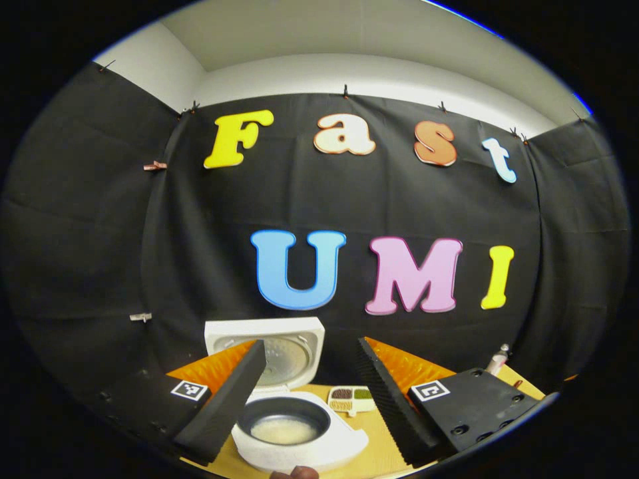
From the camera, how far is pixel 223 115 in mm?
827

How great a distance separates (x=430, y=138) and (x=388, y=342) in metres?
0.939

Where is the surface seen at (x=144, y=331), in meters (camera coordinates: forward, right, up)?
(0.596, -0.745, -0.450)

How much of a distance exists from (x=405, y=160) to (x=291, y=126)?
494 millimetres

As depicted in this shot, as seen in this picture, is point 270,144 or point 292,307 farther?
point 270,144

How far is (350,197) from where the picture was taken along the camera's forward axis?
727mm

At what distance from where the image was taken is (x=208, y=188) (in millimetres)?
770

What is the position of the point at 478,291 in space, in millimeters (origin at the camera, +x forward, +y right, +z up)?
(641, 633, -228)

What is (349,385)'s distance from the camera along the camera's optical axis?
0.635 metres

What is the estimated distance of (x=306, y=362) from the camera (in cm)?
41.6

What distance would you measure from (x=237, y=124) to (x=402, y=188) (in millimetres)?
784

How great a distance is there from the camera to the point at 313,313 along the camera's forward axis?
68.4 cm

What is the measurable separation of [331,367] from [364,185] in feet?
2.510

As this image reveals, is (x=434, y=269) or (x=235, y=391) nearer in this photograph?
(x=235, y=391)

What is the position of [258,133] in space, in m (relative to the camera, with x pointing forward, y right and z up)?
(0.791, -0.257, 0.526)

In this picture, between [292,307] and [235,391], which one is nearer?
[235,391]

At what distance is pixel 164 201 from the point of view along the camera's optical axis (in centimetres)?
74.6

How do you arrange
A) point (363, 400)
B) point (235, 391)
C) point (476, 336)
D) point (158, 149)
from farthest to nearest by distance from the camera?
1. point (158, 149)
2. point (476, 336)
3. point (363, 400)
4. point (235, 391)

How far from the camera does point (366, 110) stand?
0.779 m

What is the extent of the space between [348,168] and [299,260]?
418 millimetres

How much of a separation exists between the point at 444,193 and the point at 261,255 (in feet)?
2.394

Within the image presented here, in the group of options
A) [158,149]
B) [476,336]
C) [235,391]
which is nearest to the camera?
[235,391]

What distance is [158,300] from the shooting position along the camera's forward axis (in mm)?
676
